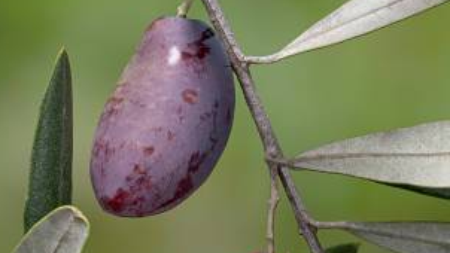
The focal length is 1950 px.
distance camera to the olive leaf at (51, 198): 25.4 cm.
the point at (51, 195) → the purple olive at (164, 121) length: 2.9 cm.
depth at the purple olive at (164, 121): 23.0 cm.
viewer distance to the point at (139, 78): 23.3 cm.
the point at (333, 161)–the olive leaf at (51, 198) distance: 3.8 cm.
